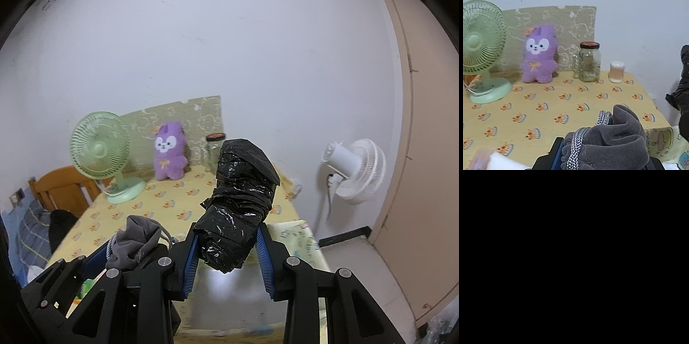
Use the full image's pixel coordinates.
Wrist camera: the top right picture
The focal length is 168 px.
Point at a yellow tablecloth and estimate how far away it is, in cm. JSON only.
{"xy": [541, 115], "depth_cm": 43.1}
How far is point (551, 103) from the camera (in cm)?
48.4
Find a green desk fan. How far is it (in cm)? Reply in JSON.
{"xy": [473, 44], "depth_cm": 33.3}
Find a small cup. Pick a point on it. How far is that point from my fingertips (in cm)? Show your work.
Where the fingertips would meet: at (597, 142), depth ≈ 13.1 cm
Small cup: at (617, 71), depth ≈ 61.6 cm
Ahead = object depth - fingertip depth = 61.6 - 13.1 = 48.5 cm
Right of the fingertips ≈ 7.4 cm
Down from the fingertips ≈ -13.5 cm
Straight-line distance = √(ahead² + right² + down²) = √(48.5² + 7.4² + (-13.5)²) = 50.9 cm
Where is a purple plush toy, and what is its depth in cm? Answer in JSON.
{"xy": [539, 55], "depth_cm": 56.0}
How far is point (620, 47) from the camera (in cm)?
70.0
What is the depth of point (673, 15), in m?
0.649
